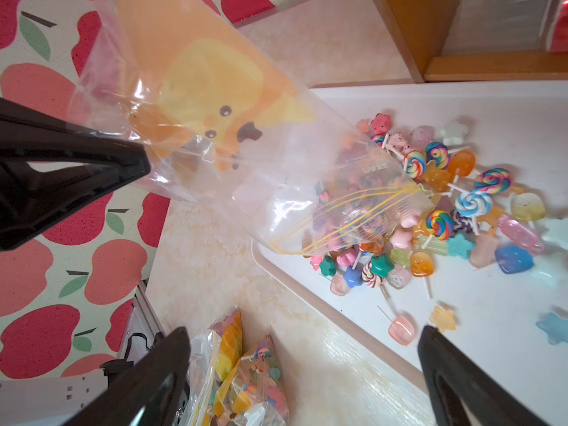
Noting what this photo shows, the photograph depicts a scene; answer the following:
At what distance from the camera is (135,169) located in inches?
4.75

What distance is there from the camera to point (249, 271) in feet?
1.372

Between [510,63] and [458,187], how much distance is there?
0.344ft

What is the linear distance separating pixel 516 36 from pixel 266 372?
0.433 m

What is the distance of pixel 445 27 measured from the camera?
0.231 m

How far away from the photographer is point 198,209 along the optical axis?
57.5 cm

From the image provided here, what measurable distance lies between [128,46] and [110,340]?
912mm

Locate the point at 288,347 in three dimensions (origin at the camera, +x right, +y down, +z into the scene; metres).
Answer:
(0.008, 0.174, 0.337)

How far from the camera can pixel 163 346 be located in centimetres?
8.7

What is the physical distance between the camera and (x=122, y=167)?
11.7 cm

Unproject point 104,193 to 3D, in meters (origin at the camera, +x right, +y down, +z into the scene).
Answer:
(-0.086, -0.009, 0.122)

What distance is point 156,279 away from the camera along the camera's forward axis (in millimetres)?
685

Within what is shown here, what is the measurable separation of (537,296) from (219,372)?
36.9 centimetres

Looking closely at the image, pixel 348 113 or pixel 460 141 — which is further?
pixel 348 113

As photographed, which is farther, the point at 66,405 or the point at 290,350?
the point at 66,405

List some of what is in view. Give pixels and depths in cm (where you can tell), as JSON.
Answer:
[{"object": "bag", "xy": [254, 158]}, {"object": "tray", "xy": [549, 129], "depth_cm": 17.7}, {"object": "candies", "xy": [440, 226], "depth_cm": 21.1}]

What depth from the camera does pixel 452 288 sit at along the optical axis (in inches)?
8.32

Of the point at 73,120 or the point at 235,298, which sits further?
the point at 235,298
